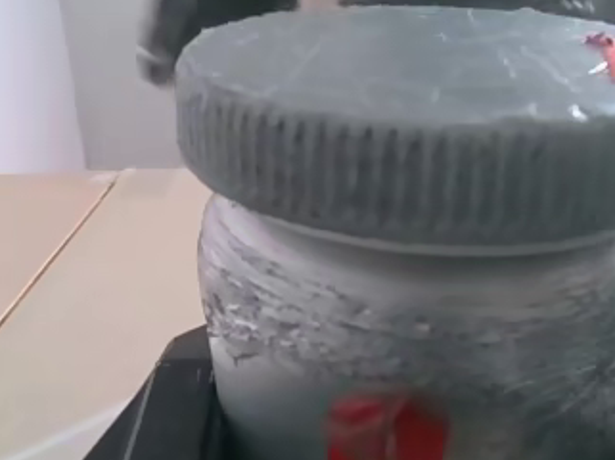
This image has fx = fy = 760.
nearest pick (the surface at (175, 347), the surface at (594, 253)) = The surface at (594, 253)
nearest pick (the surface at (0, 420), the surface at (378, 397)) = The surface at (378, 397)
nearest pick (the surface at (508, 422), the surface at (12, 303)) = The surface at (508, 422)
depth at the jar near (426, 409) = 5.9 cm
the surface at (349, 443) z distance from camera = 5.9 cm
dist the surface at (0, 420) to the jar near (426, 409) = 35.8 cm
